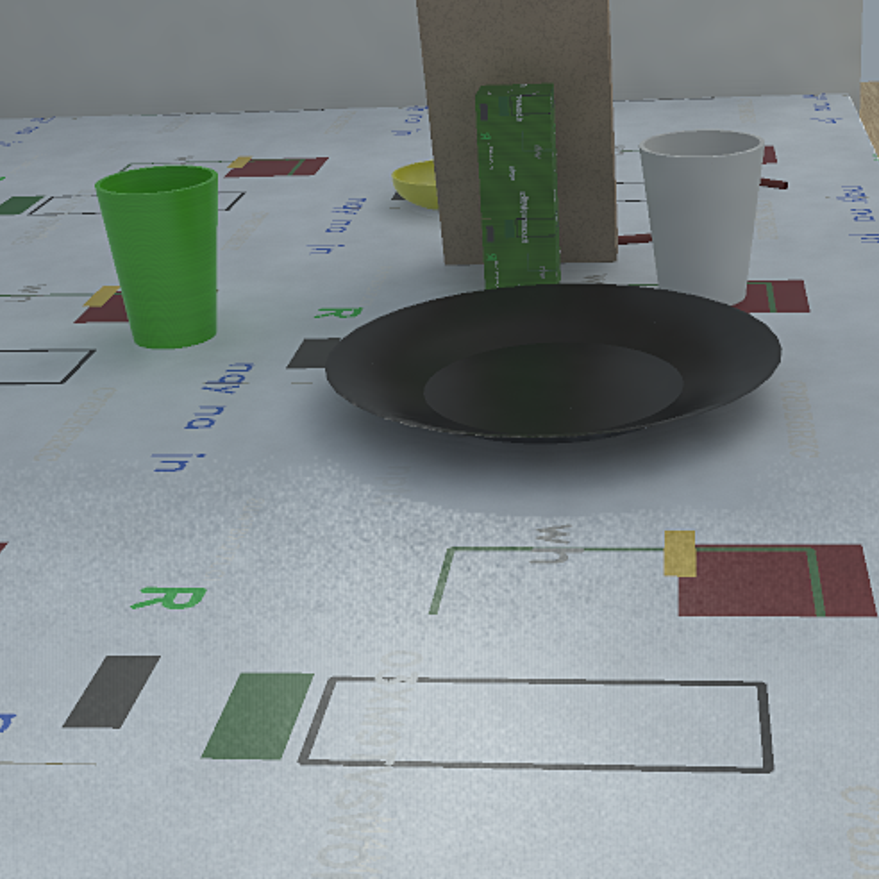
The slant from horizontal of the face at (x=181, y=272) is 84 degrees.
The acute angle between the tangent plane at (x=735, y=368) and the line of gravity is 66 degrees.
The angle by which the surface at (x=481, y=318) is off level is 24 degrees.
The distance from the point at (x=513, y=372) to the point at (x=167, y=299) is 9 inches.
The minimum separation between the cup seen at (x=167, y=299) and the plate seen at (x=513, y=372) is 4 inches.
